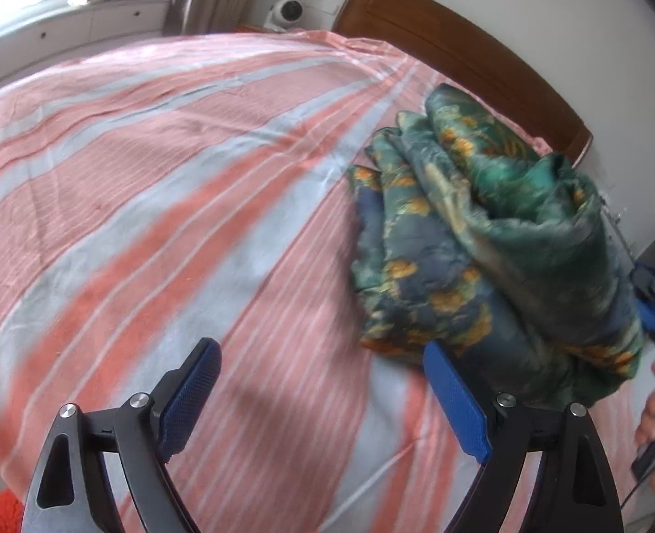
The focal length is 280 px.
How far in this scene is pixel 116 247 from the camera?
119 millimetres

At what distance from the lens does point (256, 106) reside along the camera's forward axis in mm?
276

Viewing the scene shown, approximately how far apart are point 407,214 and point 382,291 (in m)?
0.054

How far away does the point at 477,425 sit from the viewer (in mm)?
61

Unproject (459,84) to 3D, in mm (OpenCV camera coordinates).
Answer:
(773, -1057, 1260)

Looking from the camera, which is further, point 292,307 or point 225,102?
point 225,102

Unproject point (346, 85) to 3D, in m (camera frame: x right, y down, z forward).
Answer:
(0.040, -0.367, 0.488)

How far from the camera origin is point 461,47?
3.742 ft

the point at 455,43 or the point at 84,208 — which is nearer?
the point at 84,208

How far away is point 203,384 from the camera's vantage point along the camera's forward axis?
0.285ft

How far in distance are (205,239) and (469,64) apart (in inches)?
70.93

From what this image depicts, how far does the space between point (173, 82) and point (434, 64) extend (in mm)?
1599

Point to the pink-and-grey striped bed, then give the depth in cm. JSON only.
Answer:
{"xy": [150, 218], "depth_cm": 13.9}

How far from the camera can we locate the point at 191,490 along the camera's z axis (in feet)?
0.244

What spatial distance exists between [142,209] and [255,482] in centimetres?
15.6

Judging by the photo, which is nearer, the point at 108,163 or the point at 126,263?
the point at 126,263

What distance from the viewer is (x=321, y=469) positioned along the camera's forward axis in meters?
0.105

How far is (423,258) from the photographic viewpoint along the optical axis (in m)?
0.150
